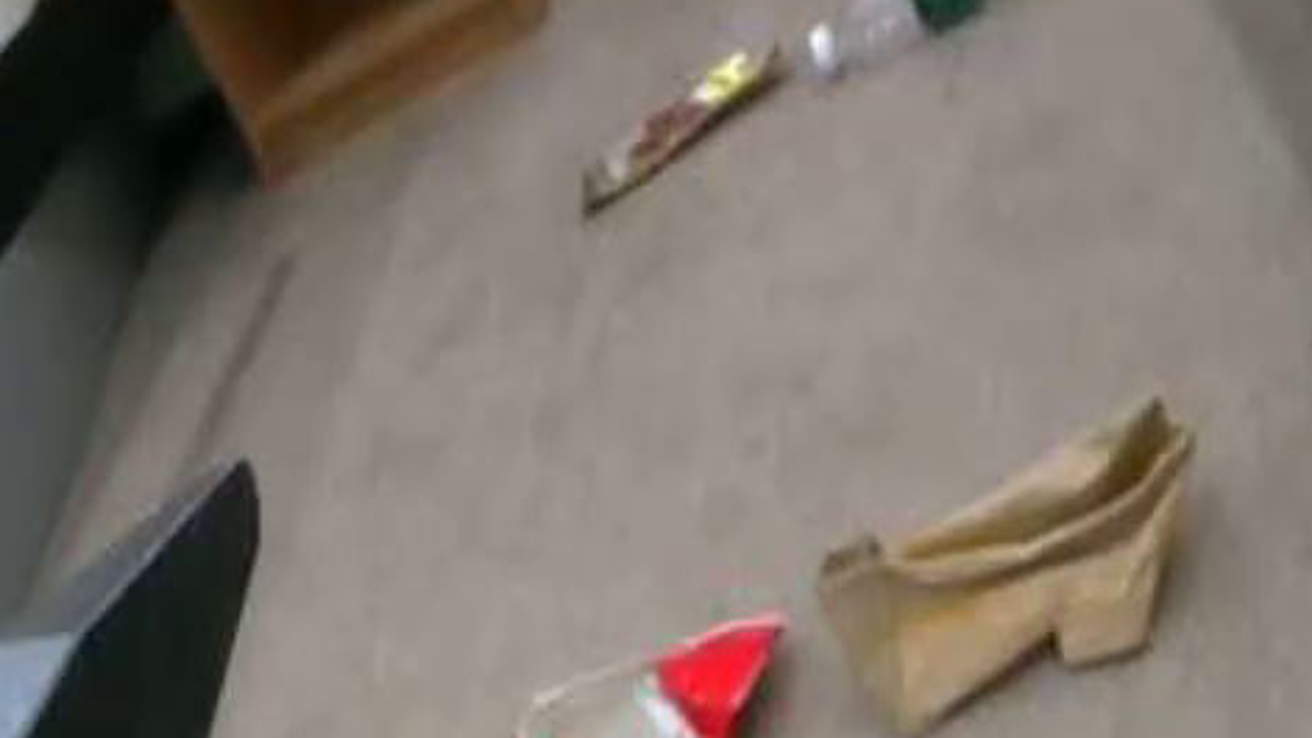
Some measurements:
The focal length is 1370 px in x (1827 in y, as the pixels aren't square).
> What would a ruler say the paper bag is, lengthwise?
16.8 centimeters
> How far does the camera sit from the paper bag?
66.3 centimeters
